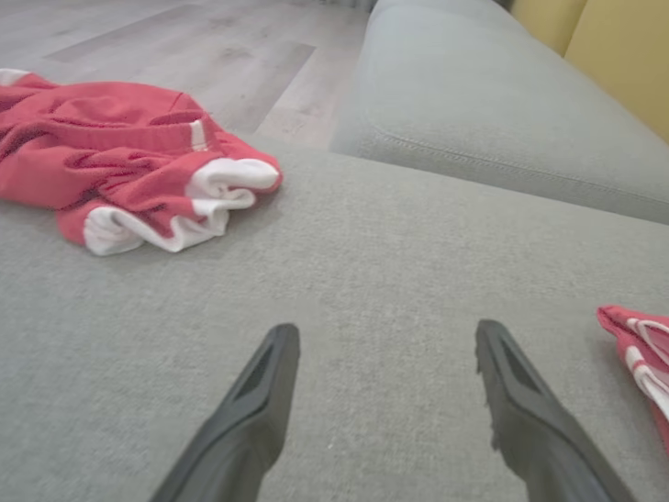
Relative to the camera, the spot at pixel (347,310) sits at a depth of 221 millimetres.
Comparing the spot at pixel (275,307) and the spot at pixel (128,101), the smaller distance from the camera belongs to the spot at pixel (275,307).
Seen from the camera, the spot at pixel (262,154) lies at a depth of 352 millimetres.
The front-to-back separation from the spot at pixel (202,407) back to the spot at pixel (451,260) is 97 millimetres.
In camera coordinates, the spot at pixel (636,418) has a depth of 184 millimetres.
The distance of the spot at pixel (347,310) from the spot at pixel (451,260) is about 84 millimetres.
